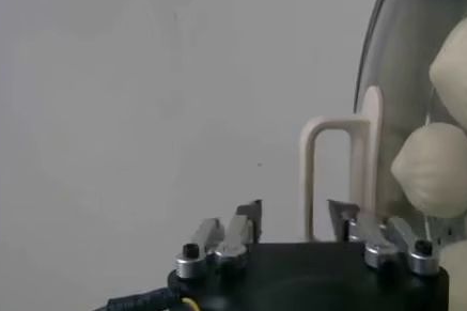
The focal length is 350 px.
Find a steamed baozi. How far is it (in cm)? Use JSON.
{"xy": [435, 165], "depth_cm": 26.3}
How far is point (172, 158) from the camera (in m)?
0.558
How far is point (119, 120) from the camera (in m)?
0.553
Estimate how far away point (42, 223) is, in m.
0.572
